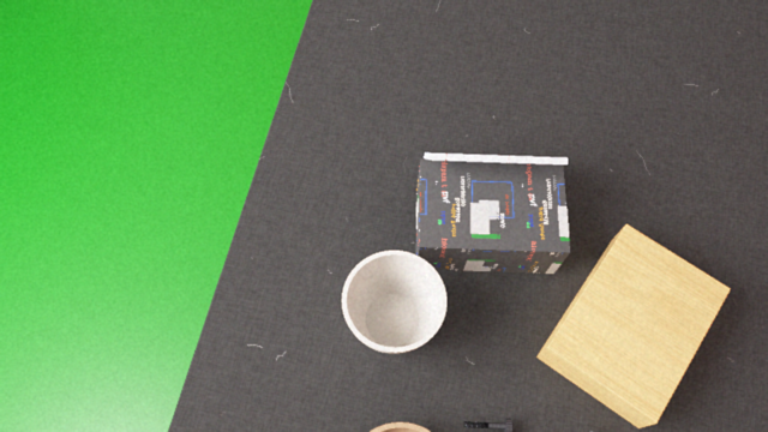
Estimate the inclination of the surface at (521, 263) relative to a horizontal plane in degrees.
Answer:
90 deg
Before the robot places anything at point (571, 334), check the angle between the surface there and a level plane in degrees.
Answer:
0 deg
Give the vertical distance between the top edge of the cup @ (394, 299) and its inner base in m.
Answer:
0.069 m
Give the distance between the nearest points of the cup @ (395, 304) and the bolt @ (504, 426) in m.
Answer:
0.081 m
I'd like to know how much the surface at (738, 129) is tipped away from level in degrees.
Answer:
0 deg
